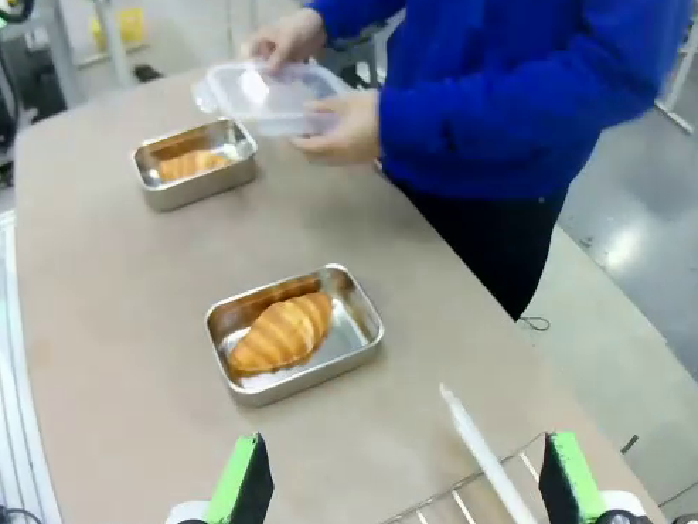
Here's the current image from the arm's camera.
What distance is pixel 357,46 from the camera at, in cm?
Approx. 218.9 cm
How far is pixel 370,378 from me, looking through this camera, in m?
Approx. 0.583 m
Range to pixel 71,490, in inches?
Approx. 18.7 in
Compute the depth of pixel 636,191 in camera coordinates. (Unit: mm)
Approx. 2253 mm
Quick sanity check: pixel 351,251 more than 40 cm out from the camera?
Yes
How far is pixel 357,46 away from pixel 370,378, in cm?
Approx. 195.6 cm
